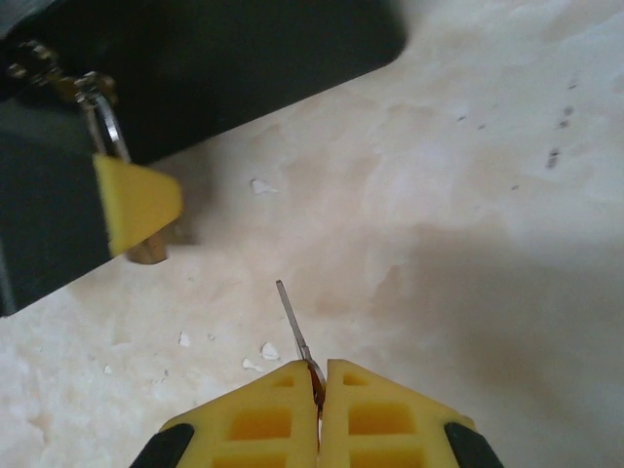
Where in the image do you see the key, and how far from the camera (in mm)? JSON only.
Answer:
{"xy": [292, 321], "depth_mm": 147}

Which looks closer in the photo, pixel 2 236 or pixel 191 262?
pixel 2 236

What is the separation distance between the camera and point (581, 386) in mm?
103

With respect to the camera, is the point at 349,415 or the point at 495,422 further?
the point at 495,422

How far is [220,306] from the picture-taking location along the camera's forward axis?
6.68 inches

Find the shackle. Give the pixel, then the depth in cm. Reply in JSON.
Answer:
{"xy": [105, 131], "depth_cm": 15.4}

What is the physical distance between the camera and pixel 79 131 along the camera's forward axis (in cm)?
15.7

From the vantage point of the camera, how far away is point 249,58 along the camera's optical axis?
0.150 m

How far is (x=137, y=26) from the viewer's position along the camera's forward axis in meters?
0.134

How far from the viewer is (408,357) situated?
126 mm

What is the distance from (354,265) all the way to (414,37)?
0.096 m

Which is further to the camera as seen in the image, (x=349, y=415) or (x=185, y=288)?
(x=185, y=288)

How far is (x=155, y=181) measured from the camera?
0.147m

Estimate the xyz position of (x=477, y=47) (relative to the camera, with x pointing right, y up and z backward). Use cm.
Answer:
(6.1, 7.0, -14.0)

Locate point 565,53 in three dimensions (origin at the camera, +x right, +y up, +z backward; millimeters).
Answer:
(84, 61, -125)

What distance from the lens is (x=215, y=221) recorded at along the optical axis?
184mm

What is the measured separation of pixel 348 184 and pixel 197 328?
0.093 meters

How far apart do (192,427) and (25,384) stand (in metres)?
0.232

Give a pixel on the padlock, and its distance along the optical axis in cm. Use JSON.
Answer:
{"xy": [148, 252], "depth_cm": 16.1}

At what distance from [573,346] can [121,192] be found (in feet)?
0.487
